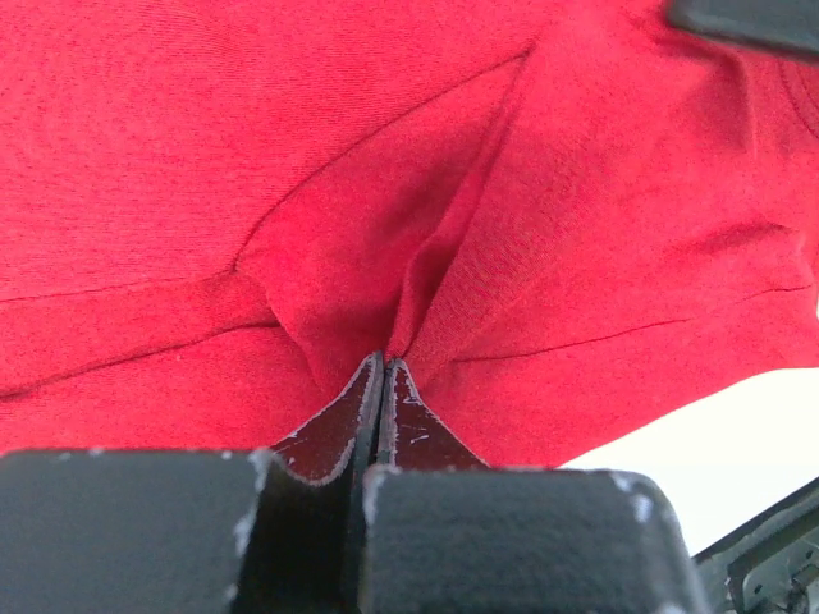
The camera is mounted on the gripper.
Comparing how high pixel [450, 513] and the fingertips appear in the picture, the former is lower.
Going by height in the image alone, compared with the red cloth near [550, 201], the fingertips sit lower.
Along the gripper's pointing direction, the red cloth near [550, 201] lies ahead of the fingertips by 5.6cm.
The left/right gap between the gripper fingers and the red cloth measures 5.4cm right.
